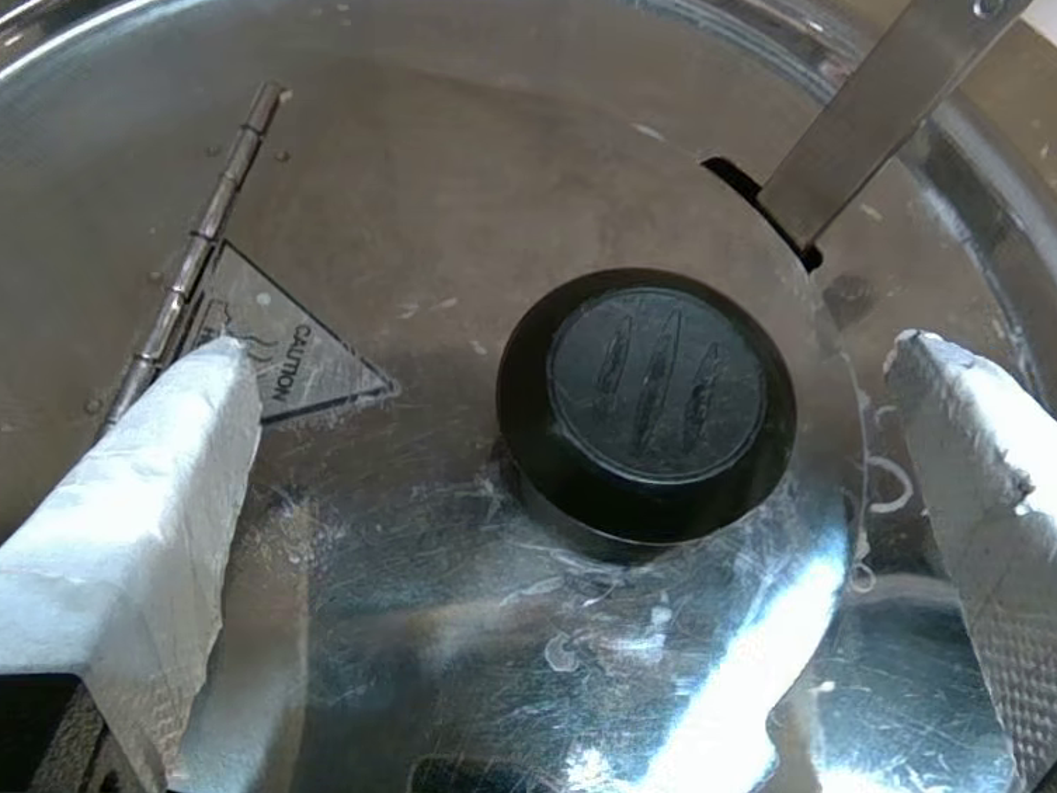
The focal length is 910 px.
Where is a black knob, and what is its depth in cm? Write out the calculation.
Pixel: (642, 379)
Edge pixels: (509, 451), (781, 360)
Apparent span = sqrt((781 - 509)^2 + (451 - 360)^2) = 287 px
Real span: about 4.1 cm
Distance from the camera = focal length * real span / apparent span = 910 * 4.1 / 287 = 13.0 cm
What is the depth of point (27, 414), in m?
0.145
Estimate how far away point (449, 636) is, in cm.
13.4
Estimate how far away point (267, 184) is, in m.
0.166
